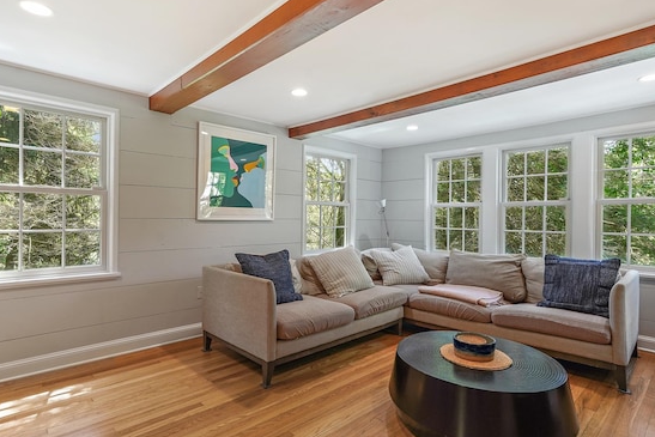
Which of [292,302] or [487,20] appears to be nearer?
[487,20]

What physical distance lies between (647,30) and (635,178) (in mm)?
2062

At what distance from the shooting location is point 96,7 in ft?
6.20

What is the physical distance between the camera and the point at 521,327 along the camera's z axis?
2.99 metres

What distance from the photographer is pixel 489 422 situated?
1.77 meters

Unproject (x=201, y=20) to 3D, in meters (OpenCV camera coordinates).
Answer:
(-0.72, -1.13, 2.01)

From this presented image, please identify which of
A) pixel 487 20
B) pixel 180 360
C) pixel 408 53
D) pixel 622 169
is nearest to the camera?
pixel 487 20

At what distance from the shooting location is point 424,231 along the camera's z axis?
5.01m

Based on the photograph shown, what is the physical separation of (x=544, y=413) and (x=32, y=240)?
360 cm

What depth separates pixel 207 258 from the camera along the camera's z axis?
12.0 feet

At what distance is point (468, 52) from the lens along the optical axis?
2371mm

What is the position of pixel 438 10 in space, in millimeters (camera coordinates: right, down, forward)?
(588, -1104, 1891)

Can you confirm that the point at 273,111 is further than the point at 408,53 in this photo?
Yes

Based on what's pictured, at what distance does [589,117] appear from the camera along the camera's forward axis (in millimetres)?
3725

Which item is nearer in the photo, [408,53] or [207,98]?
[408,53]

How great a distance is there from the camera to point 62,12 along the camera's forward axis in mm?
1935

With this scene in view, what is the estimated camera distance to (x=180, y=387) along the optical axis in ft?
8.28

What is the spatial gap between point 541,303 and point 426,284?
1248 millimetres

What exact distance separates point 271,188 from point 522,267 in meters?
2.80

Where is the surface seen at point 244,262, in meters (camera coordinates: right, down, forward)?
(-0.73, 0.39, 3.14)

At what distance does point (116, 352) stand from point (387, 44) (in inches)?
128

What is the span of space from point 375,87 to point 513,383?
92.7 inches

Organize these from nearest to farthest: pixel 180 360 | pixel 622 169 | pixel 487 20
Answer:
pixel 487 20 < pixel 180 360 < pixel 622 169
